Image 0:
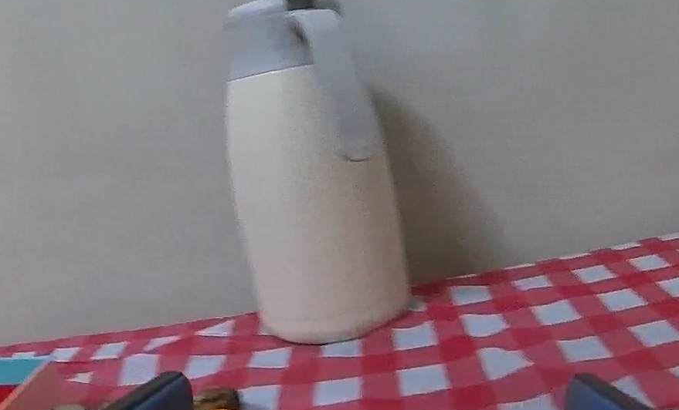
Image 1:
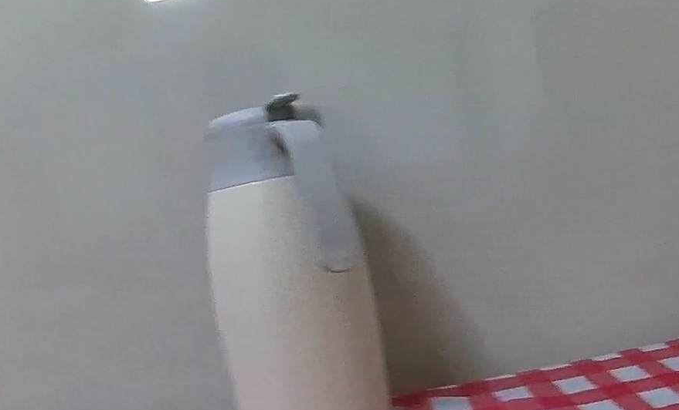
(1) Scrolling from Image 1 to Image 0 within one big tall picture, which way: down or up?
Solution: down
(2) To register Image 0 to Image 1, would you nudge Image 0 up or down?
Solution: down
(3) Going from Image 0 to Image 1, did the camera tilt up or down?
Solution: up
